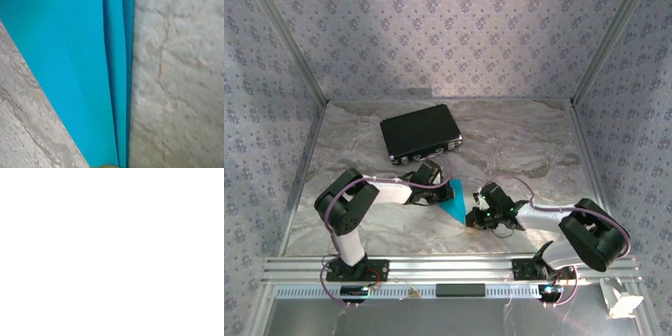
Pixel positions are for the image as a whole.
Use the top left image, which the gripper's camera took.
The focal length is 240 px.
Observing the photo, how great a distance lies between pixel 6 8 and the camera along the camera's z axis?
4.49 inches

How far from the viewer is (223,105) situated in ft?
0.204

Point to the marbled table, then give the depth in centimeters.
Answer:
(211, 63), 6.2 centimeters

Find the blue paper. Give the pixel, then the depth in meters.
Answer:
(57, 31), 0.093 meters

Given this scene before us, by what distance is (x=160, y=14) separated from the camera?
68mm

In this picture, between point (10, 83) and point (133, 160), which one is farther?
point (10, 83)

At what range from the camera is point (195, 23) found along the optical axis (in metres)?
0.062

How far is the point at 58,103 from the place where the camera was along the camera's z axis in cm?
10.2

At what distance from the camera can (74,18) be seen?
0.085 meters

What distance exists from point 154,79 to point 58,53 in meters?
0.042

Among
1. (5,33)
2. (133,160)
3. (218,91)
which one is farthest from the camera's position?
(5,33)

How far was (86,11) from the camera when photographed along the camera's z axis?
0.260ft

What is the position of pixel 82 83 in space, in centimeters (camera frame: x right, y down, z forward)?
(-1.1, 0.0, 8.9)

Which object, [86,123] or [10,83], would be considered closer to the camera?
[86,123]

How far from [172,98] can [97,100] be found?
0.027 meters

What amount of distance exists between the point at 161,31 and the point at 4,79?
98 millimetres

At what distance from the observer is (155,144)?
0.077m

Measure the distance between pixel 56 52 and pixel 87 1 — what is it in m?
0.027

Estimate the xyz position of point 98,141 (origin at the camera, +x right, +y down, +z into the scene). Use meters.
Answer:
(-0.005, 0.022, 0.091)
